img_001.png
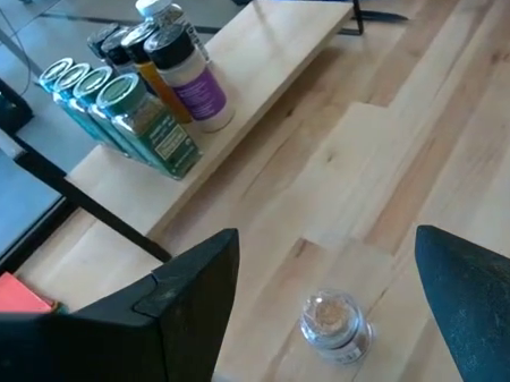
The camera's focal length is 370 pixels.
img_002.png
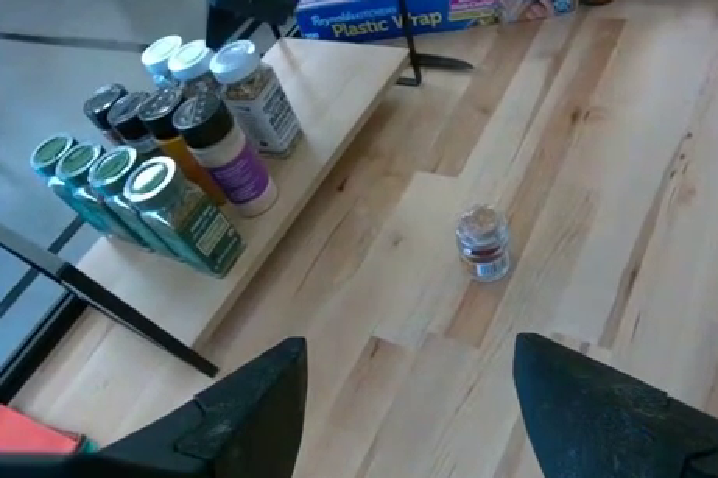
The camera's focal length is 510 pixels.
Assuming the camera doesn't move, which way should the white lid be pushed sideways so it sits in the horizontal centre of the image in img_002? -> right
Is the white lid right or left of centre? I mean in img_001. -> left
